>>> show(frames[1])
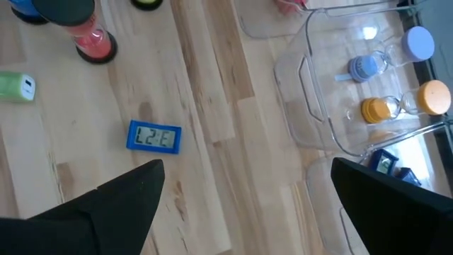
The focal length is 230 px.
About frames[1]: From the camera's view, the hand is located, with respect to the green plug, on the right.
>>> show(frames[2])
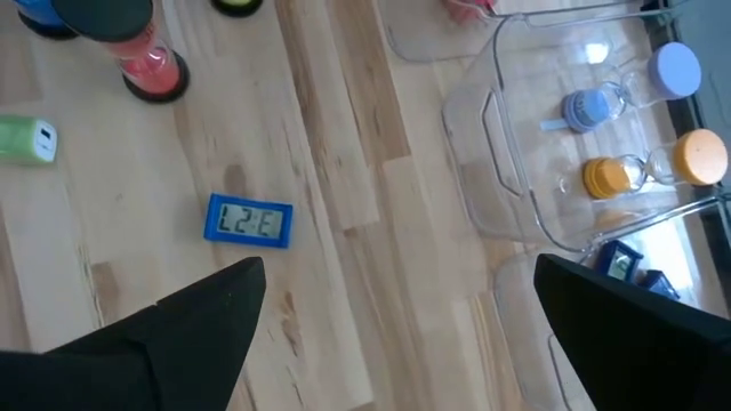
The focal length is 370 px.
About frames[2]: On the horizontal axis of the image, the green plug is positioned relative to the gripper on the left.
